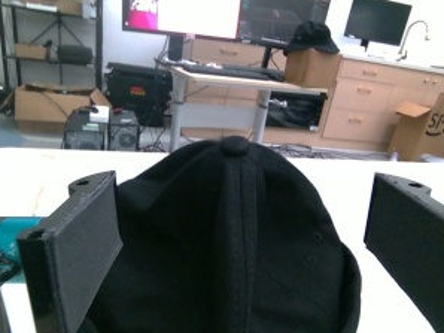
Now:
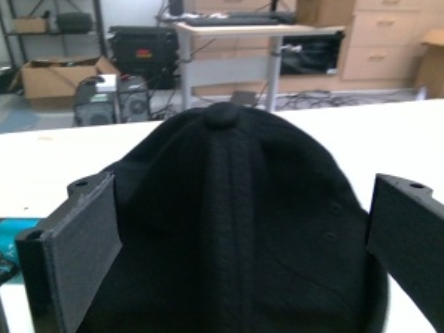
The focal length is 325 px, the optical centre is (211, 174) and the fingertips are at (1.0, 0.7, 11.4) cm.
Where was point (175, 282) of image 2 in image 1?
[182, 282]
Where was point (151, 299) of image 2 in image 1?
[158, 294]
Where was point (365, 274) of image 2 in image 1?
[340, 292]
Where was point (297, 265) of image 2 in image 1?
[284, 279]
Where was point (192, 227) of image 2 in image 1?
[202, 237]
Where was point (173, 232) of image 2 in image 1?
[183, 240]
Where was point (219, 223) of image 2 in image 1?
[231, 231]
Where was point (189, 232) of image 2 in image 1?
[198, 240]
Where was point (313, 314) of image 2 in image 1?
[297, 319]
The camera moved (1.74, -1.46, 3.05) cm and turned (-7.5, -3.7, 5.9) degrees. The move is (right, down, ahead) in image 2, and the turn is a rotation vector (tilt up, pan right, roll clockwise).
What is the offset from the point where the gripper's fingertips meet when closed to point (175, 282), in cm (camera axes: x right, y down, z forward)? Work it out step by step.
Match in image 1: (182, 282)
Lens distortion: small
With the camera's turn undone = (182, 282) rotated by (7.5, 3.7, -5.9) degrees = (212, 238)
Parallax in y = 238 − 282 = -44 px
Pixels from centre = 238 − 174 = 64 px
Depth = (focal length × move down − pixels from centre × move ahead) / parallax = (325 × (-1.46) − 64 × 3.05) / (-44) = (-474.5 − 195.2) / (-44) = -669.7 / (-44) = 15.2 cm
Right of the camera = (x − centre x) × depth / focal length = (175 − 211) × 15.2 / 325 = -1.7 cm
Down from the camera = (y − centre y) × depth / focal length = (282 − 174) × 15.2 / 325 = 5.1 cm
From the fingertips = (right, down, depth) − fingertips = (-1.7, 5.1, 15.2) − (1.0, 0.7, 11.4) = (-2.7, 4.4, 3.8) cm
Would closing now pinch that exact spot? no
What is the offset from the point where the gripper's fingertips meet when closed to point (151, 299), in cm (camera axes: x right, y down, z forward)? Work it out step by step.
Match in image 1: (158, 294)
Lens distortion: small
With the camera's turn undone = (158, 294) rotated by (7.5, 3.7, -5.9) degrees = (191, 250)
Parallax in y = 250 − 299 = -49 px
Pixels from centre = 250 − 174 = 76 px
Depth = (focal length × move down − pixels from centre × move ahead) / parallax = (325 × (-1.46) − 76 × 3.05) / (-49) = (-474.5 − 231.8) / (-49) = -706.3 / (-49) = 14.4 cm
Right of the camera = (x − centre x) × depth / focal length = (151 − 211) × 14.4 / 325 = -2.7 cm
Down from the camera = (y − centre y) × depth / focal length = (299 − 174) × 14.4 / 325 = 5.5 cm
From the fingertips = (right, down, depth) − fingertips = (-2.7, 5.5, 14.4) − (1.0, 0.7, 11.4) = (-3.7, 4.8, 3.0) cm
Would closing now pinch that exact spot? no
